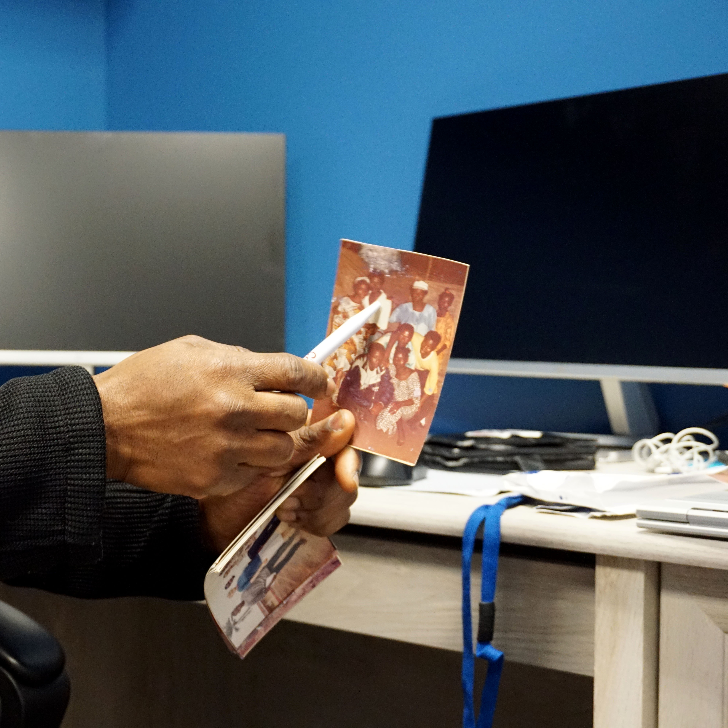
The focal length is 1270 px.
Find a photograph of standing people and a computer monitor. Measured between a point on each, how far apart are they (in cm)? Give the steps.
Photograph of standing people: at (393, 345), depth ≈ 94.2 cm
Computer monitor: at (88, 236), depth ≈ 153.1 cm
Gap across the image ≈ 30.7 cm
Depth gap = 153.1 − 94.2 = 58.9 cm
Total distance = √(gap across the image² + depth gap²) = √(30.7² + 58.9²) = 66.4 cm
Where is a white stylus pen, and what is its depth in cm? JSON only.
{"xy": [342, 334], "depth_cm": 91.7}
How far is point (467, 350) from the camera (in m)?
1.34
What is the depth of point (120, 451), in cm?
83.4
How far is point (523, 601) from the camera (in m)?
1.00
